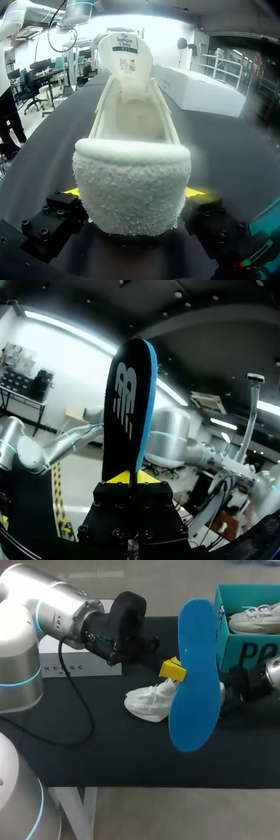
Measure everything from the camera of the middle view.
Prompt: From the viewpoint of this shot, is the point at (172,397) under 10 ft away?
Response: No.

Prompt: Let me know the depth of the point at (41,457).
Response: 1.0 ft.

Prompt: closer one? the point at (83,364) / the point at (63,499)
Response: The point at (63,499).

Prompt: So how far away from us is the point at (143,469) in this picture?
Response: 10.6 ft.

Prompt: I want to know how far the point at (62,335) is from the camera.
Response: 6.5 ft.

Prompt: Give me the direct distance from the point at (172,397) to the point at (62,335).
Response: 13.3 ft.

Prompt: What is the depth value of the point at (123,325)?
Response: 8.0 ft.

